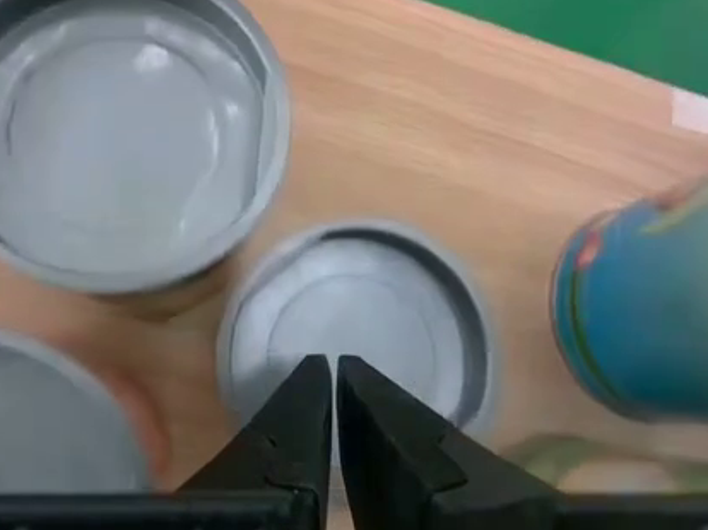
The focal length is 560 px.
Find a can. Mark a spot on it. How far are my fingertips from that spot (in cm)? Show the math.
Where the fingertips would meet: pixel (334, 378), depth: about 11.0 cm
Can: pixel (691, 274), depth: about 11.6 cm
Ahead = object depth - fingertip depth = 11.6 - 11.0 = 0.6 cm
Right of the fingertips: about 7.6 cm
Down from the fingertips: about -2.1 cm
Straight-line distance = sqrt(ahead^2 + right^2 + down^2) = sqrt(0.6^2 + 7.6^2 + (-2.1)^2) = 7.9 cm
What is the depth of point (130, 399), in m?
0.138
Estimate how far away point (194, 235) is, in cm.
9.7
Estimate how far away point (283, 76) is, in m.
0.101
